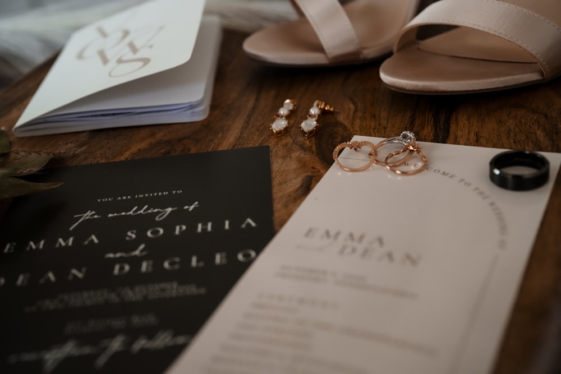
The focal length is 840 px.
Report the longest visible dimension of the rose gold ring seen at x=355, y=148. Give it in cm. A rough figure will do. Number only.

2

